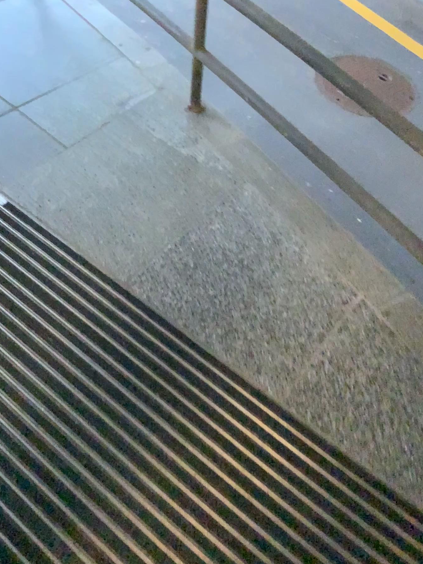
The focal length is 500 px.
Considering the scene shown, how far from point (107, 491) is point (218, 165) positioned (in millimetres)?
1107

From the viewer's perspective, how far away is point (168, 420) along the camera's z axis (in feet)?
3.98

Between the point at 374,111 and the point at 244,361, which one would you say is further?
the point at 244,361

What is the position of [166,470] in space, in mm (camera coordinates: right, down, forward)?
(-102, 424, 1145)

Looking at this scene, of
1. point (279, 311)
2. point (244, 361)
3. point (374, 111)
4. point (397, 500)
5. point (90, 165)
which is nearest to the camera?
point (374, 111)

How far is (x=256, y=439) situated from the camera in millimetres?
1203

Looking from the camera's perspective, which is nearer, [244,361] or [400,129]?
[400,129]

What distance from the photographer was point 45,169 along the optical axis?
1662 millimetres

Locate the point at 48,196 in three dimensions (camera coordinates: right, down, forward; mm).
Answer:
(-520, -273, 1595)

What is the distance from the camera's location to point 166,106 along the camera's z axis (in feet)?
6.30

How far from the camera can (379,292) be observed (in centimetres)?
149

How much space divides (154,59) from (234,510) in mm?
1776

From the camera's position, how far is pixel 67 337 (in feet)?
4.32

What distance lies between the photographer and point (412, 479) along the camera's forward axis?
1.18 metres

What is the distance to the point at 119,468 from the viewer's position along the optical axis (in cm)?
114

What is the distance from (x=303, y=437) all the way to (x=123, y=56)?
168cm

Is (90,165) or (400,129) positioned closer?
(400,129)

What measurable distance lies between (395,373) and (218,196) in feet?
2.53

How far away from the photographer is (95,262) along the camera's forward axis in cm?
146

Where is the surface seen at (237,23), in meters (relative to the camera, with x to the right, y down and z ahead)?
(0.20, -2.03, 3.92)

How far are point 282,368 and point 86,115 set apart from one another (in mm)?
1182

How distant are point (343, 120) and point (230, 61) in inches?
39.6

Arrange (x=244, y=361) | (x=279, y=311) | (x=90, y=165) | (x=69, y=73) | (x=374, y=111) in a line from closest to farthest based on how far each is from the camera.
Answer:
(x=374, y=111), (x=244, y=361), (x=279, y=311), (x=90, y=165), (x=69, y=73)
